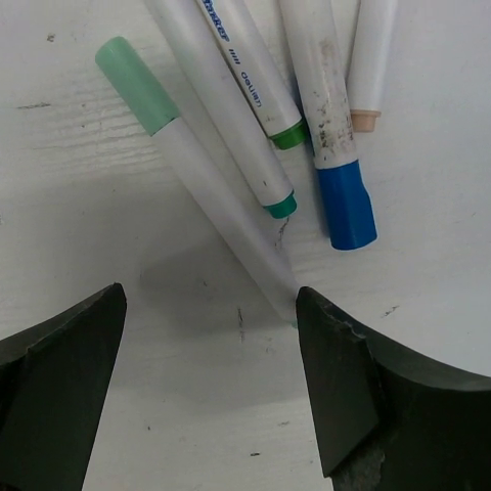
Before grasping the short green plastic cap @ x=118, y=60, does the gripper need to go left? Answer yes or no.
Yes.

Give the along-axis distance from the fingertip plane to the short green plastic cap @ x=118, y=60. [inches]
In the pointing direction, the distance still to close between the jaws and the short green plastic cap @ x=118, y=60 is 2.0 inches.

